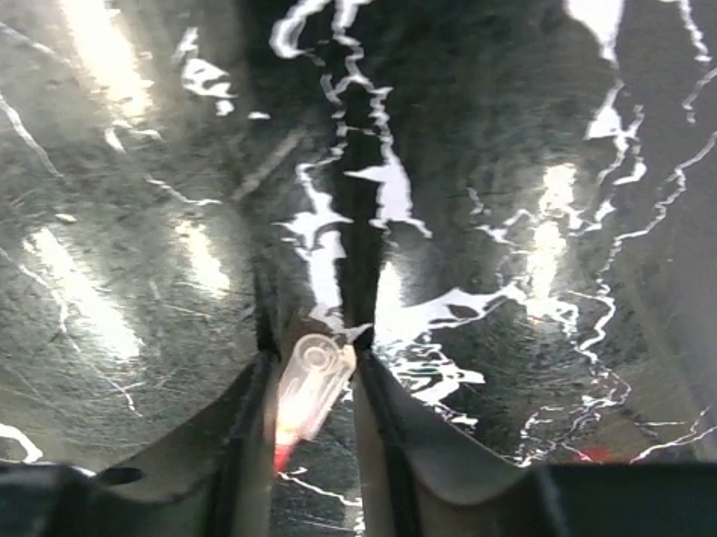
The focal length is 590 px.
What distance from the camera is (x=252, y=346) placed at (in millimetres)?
143

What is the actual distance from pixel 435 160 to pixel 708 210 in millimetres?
55

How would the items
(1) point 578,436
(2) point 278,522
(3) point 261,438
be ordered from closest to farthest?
(3) point 261,438 → (1) point 578,436 → (2) point 278,522

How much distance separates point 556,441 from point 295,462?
87 mm

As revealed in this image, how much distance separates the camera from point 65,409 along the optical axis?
6.41 inches

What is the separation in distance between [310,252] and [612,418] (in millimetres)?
120

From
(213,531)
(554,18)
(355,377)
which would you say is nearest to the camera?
(213,531)

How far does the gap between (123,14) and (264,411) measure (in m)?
0.072

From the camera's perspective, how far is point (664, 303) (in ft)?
0.455

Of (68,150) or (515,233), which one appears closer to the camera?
(68,150)

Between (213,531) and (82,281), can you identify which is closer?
(213,531)

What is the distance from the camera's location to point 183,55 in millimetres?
85

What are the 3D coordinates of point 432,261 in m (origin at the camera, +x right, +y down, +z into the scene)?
(0.015, -0.001, 0.123)

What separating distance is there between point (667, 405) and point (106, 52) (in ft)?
0.572

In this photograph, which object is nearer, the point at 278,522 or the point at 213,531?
the point at 213,531

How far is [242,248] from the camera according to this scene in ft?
0.383

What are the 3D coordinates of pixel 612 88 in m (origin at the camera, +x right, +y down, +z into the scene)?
(0.039, -0.028, 0.094)

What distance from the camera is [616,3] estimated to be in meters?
0.084

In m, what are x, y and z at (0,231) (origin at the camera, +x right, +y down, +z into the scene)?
(-0.069, -0.007, 0.109)

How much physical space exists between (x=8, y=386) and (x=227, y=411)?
0.293ft

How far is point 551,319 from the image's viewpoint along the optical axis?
0.141m

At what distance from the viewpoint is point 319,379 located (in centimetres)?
14.7

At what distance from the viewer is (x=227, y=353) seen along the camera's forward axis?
0.475ft
